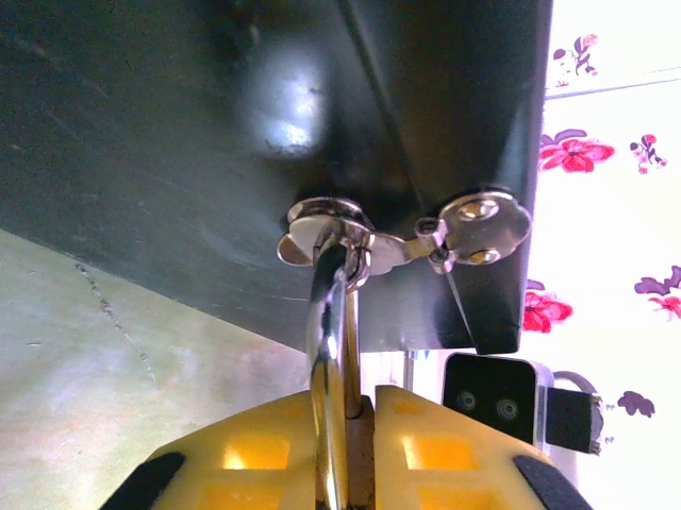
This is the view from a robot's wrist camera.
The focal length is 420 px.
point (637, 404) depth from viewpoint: 57.0 centimetres
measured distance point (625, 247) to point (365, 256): 70.9 centimetres
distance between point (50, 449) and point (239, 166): 8.1 centimetres
